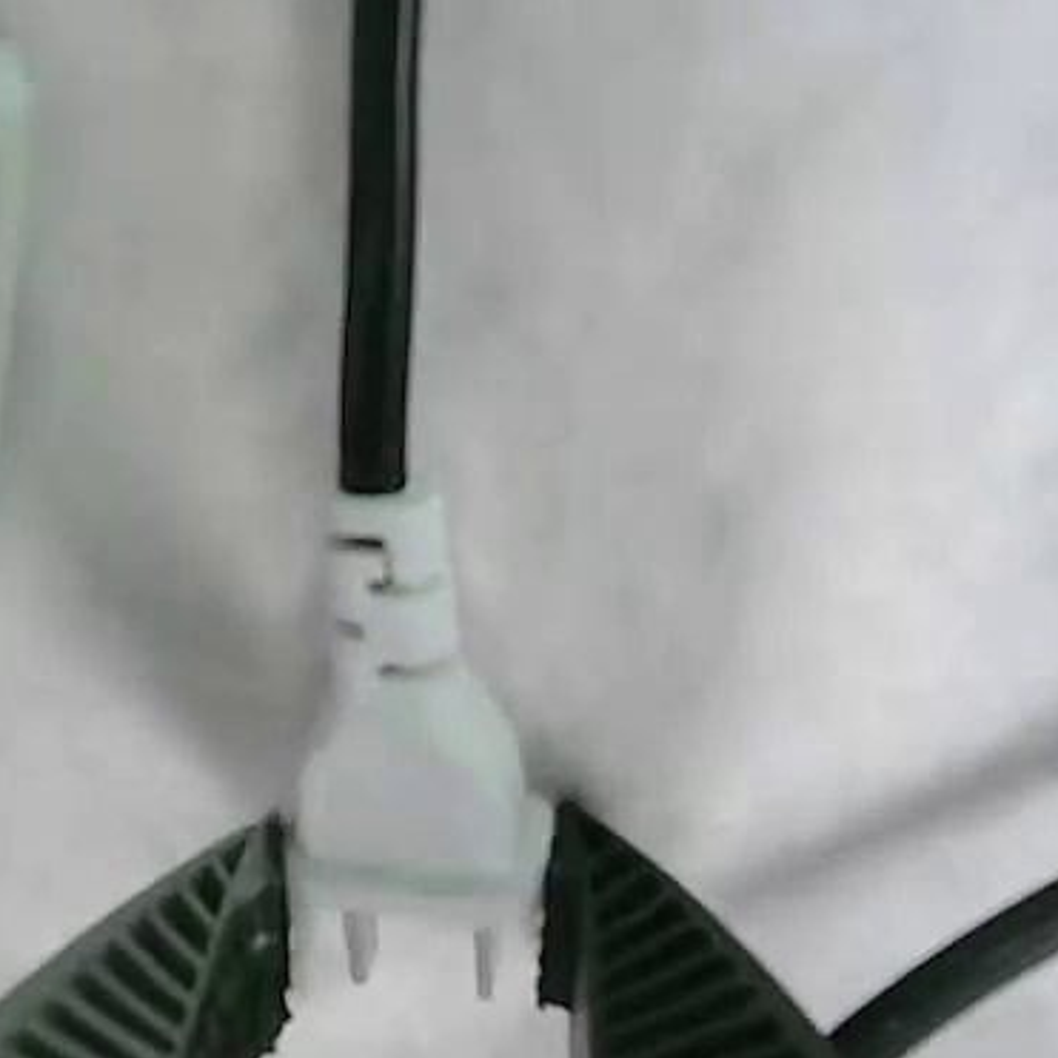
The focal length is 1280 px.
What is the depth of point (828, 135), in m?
0.08
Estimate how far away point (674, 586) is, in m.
0.10
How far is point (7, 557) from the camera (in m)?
0.12
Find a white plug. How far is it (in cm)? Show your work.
Location: (423, 817)
Endpoints: (320, 728), (521, 752)
Span in pixels = √((521 − 320)² + (752 − 728)²) = 202 px
Real span ≈ 1.8 cm
Distance = focal length × real span / span in pixels = 1280 × 1.8 / 202 = 11.4 cm
